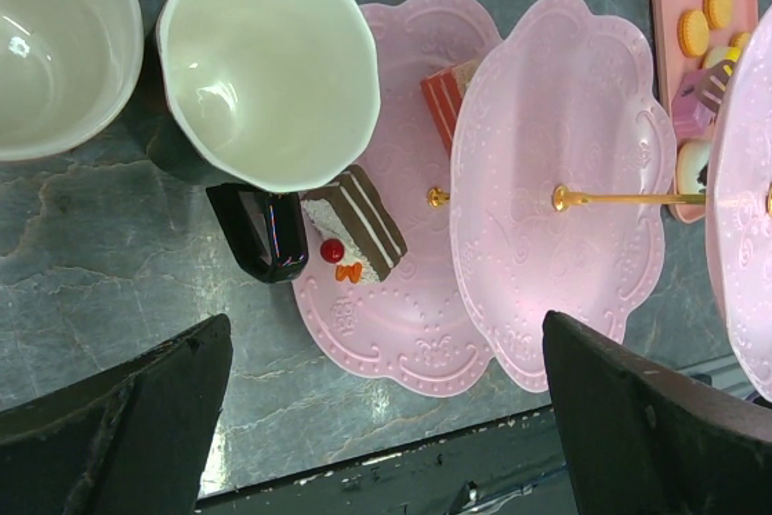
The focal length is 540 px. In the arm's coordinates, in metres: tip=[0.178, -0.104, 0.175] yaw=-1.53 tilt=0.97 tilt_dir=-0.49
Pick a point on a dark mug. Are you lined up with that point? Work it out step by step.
Dark mug: at (263, 229)
Going straight down, the gripper lands at: (200, 273)
Error right in the picture ≈ -0.003 m
Error up in the picture ≈ 0.025 m
Picture right, in the arm's axes = (cos(yaw), sin(yaw)) = (cos(-1.53), sin(-1.53)) = (0.041, -0.999)
Picture up, in the arm's axes = (-sin(yaw), cos(yaw)) = (0.999, 0.041)
Move = error right × picture right + error up × picture up = -0.003 × (0.041, -0.999) + 0.025 × (0.999, 0.041) = (0.025, 0.004) m
Goal = tip + move = (0.178, -0.104) + (0.025, 0.004) = (0.203, -0.100) m
Distance to move = √(0.025² + 0.004²) = 0.025 m
Lined up (within 0.02 m)? 0.025 ≥ 0.02, so no
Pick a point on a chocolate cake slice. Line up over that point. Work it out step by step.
Chocolate cake slice: at (363, 214)
Going straight down, the gripper lands at: (200, 273)
Error right in the picture ≈ 0.085 m
Error up in the picture ≈ 0.031 m
Picture right, in the arm's axes = (cos(yaw), sin(yaw)) = (cos(-1.53), sin(-1.53)) = (0.041, -0.999)
Picture up, in the arm's axes = (-sin(yaw), cos(yaw)) = (0.999, 0.041)
Move = error right × picture right + error up × picture up = 0.085 × (0.041, -0.999) + 0.031 × (0.999, 0.041) = (0.034, -0.084) m
Goal = tip + move = (0.178, -0.104) + (0.034, -0.084) = (0.212, -0.188) m
Distance to move = √(0.034² + (-0.084)²) = 0.091 m
Lined up already (within 0.02 m)? 0.091 ≥ 0.02, so no
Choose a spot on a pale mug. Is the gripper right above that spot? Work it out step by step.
Pale mug: at (267, 66)
Going straight down, the gripper lands at: (200, 273)
Error right in the picture ≈ 0.017 m
Error up in the picture ≈ 0.098 m
Picture right, in the arm's axes = (cos(yaw), sin(yaw)) = (cos(-1.53), sin(-1.53)) = (0.041, -0.999)
Picture up, in the arm's axes = (-sin(yaw), cos(yaw)) = (0.999, 0.041)
Move = error right × picture right + error up × picture up = 0.017 × (0.041, -0.999) + 0.098 × (0.999, 0.041) = (0.099, -0.013) m
Goal = tip + move = (0.178, -0.104) + (0.099, -0.013) = (0.277, -0.117) m
Distance to move = √(0.099² + (-0.013)²) = 0.100 m
Lined up (within 0.02 m)? 0.100 ≥ 0.02, so no
